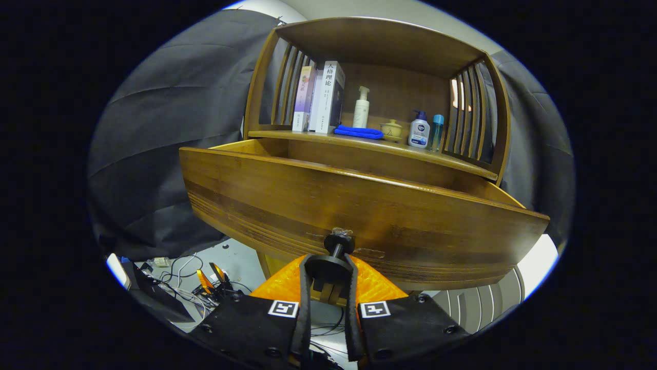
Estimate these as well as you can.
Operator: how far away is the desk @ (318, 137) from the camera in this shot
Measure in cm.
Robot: 28.6
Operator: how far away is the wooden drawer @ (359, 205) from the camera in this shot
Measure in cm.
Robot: 13.2
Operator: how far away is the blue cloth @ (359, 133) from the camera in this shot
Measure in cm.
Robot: 43.4
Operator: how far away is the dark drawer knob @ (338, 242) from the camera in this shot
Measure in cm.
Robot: 14.0
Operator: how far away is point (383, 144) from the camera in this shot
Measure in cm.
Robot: 28.4
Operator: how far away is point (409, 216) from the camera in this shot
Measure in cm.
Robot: 12.5
